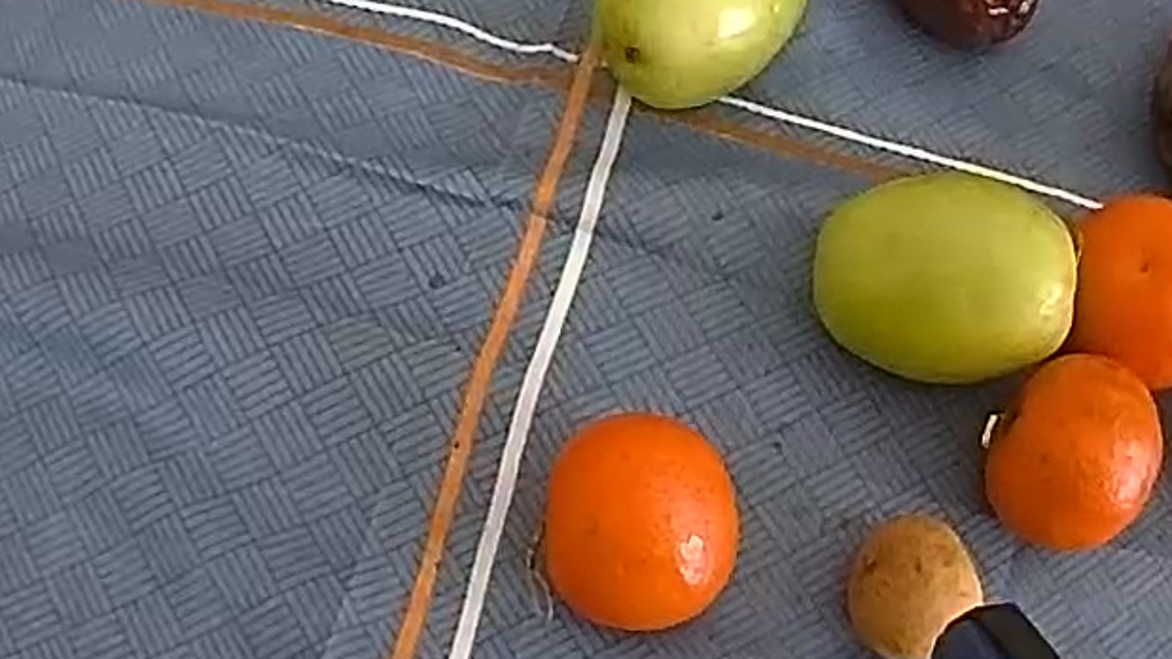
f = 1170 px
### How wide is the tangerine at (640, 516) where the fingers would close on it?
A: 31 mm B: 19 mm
A

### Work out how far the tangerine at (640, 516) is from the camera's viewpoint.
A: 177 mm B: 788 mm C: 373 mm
A

